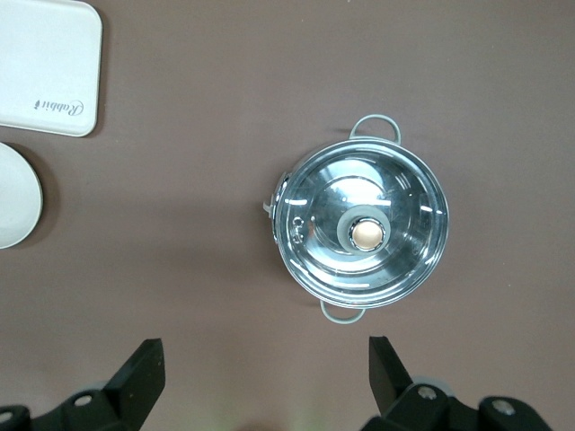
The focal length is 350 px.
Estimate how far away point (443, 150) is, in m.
0.592
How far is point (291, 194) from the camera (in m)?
0.526
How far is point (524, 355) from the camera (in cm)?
63.9
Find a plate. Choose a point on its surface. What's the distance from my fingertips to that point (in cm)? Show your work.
Where the fingertips would meet: pixel (266, 343), depth ≈ 16.4 cm
Plate: pixel (21, 189), depth ≈ 62.9 cm
Forward = object depth − fingertip depth = 62.9 − 16.4 = 46.5 cm
Right of the fingertips ≈ -48.0 cm
Down from the fingertips ≈ -11.1 cm
Straight-line distance = √(forward² + right² + down²) = √(46.5² + (-48.0)² + (-11.1)²) = 67.7 cm
